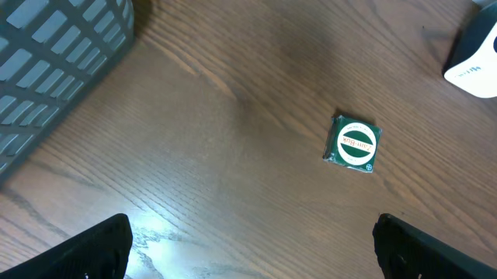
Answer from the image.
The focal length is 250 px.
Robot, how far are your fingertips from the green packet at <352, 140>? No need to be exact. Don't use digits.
Twenty-seven centimetres

